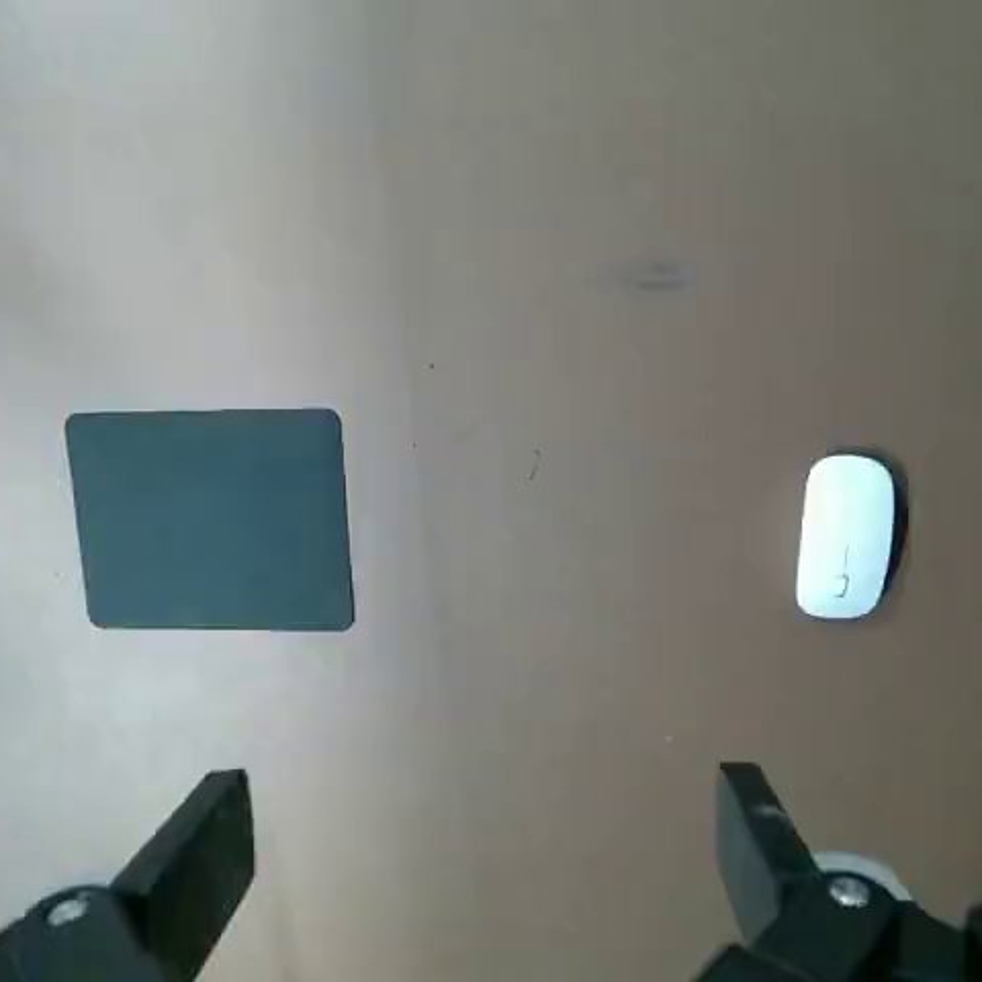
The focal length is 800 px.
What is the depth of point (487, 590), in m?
0.568
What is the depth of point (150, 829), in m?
0.627
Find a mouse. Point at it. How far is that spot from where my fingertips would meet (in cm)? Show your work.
Where the fingertips would meet: pixel (491, 772), depth ≈ 15.6 cm
Mouse: pixel (843, 532), depth ≈ 51.8 cm
Ahead = object depth - fingertip depth = 51.8 - 15.6 = 36.2 cm
Right of the fingertips ≈ 21.1 cm
Down from the fingertips ≈ -2.9 cm
Straight-line distance = sqrt(ahead^2 + right^2 + down^2) = sqrt(36.2^2 + 21.1^2 + (-2.9)^2) = 42.0 cm
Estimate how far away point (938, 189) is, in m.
0.497
